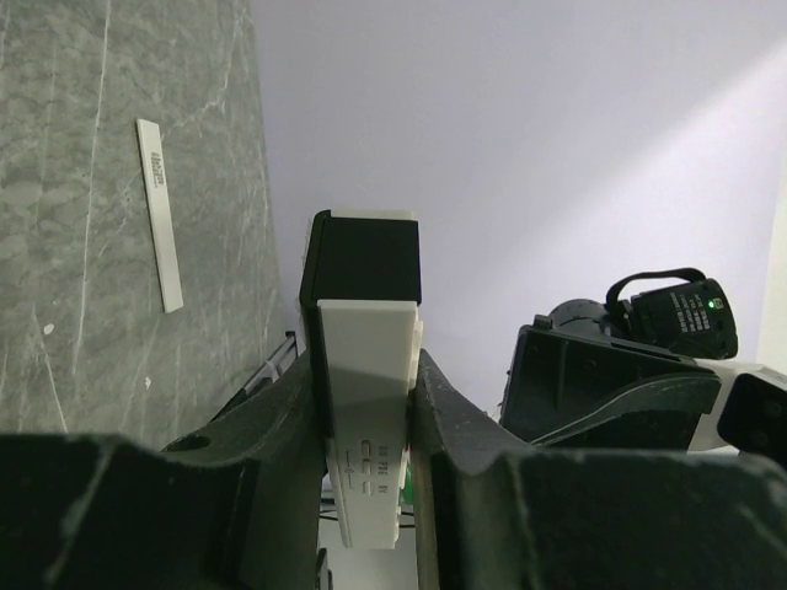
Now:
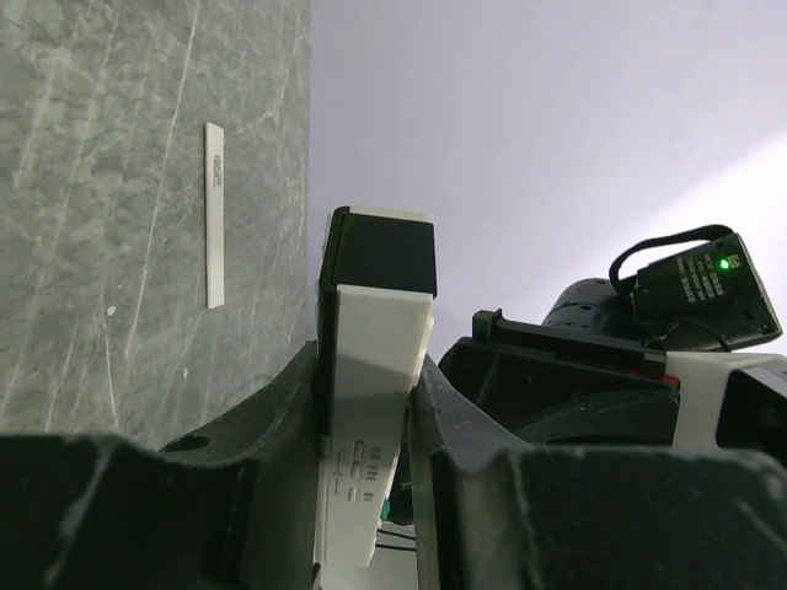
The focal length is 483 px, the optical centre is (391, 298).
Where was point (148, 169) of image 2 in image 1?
[72, 175]
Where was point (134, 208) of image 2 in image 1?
[61, 218]
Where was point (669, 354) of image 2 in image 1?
moved
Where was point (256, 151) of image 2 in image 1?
[202, 144]
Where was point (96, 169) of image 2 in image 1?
[7, 181]
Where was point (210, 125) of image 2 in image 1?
[142, 122]
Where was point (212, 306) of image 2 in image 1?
[170, 310]
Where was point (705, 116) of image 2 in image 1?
[664, 61]
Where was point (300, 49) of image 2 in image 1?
[242, 32]
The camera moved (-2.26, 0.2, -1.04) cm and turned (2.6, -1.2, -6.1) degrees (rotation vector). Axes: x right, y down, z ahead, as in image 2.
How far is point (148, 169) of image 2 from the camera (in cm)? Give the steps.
Match in image 1: (72, 175)
Lens distortion: small
With the camera's turn undone = (72, 175) rotated by (-2.6, 1.2, 6.1) degrees = (103, 168)
Disparity in x = 103 − 148 = -45 px
Pixels from centre = 103 − 391 = -288 px
Depth = (focal length × move right − pixels from centre × move ahead) / disparity = (483 × (-2.26) − (-288) × (-1.04)) / (-45) = (-1091.58 − 299.52) / (-45) = -1391.1 / (-45) = 30.9 cm
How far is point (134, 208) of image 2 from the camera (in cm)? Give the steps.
Match in image 1: (61, 218)
Lens distortion: small
With the camera's turn undone = (61, 218) rotated by (-2.6, 1.2, 6.1) degrees = (87, 208)
Disparity in x = 87 − 134 = -47 px
Pixels from centre = 87 − 391 = -304 px
Depth = (focal length × move right − pixels from centre × move ahead) / disparity = (483 × (-2.26) − (-304) × (-1.04)) / (-47) = (-1091.58 − 316.16) / (-47) = -1407.74 / (-47) = 30.0 cm
